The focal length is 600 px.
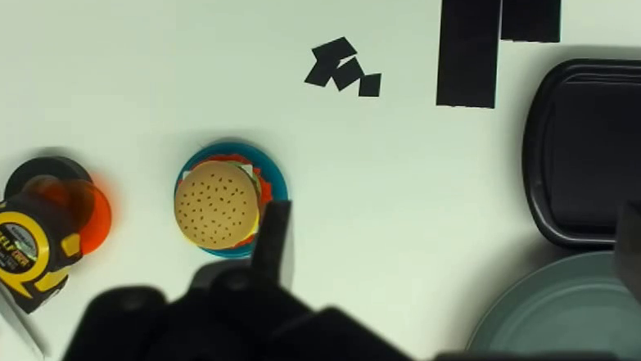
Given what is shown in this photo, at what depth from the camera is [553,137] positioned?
503 millimetres

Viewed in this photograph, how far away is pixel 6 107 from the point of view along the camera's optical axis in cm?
55.6

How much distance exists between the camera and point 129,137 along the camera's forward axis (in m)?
0.55

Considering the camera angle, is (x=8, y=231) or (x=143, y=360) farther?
(x=8, y=231)

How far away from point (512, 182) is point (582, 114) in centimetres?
8.2

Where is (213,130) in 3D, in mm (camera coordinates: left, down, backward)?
(96, -45, -540)

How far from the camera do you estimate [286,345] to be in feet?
0.31

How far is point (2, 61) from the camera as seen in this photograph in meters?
0.55

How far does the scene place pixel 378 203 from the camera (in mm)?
532

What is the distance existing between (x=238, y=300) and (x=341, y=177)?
16.65 inches

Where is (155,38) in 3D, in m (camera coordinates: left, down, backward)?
(0.148, -0.129, -0.538)

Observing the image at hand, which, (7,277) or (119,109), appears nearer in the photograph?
(7,277)

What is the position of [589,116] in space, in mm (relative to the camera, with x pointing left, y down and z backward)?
(-227, -54, -499)

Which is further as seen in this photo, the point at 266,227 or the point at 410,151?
the point at 410,151

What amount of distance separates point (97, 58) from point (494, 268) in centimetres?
40.1

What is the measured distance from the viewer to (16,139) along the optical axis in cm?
55.8

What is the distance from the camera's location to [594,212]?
0.51 meters

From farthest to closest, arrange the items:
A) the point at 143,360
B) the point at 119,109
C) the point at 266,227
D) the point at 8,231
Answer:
1. the point at 119,109
2. the point at 8,231
3. the point at 266,227
4. the point at 143,360

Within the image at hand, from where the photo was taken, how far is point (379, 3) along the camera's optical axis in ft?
1.70

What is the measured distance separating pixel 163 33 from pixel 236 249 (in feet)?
0.67

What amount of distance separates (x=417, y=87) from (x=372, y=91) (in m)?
0.04

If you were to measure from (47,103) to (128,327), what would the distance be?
0.51 metres

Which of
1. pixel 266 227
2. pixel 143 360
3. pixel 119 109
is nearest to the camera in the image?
pixel 143 360
